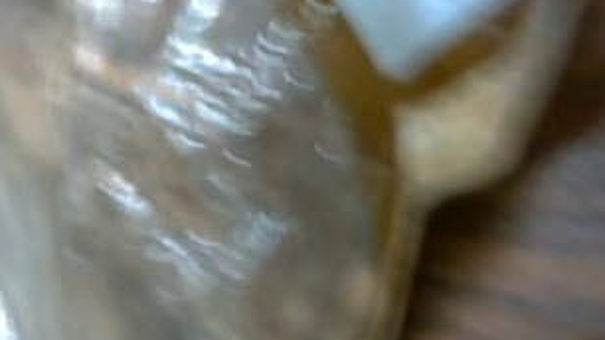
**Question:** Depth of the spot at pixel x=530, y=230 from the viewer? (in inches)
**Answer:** ~3.7 inches

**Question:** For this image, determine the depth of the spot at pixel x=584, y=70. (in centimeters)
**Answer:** ~8.9 centimeters

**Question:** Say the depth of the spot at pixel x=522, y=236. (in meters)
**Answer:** ~0.094 meters

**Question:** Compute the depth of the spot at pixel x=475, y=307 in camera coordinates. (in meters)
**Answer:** ~0.098 meters

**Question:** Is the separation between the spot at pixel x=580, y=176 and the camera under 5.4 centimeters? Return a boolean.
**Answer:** false

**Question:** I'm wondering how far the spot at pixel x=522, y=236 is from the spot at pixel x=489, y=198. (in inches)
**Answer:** ~0.3 inches

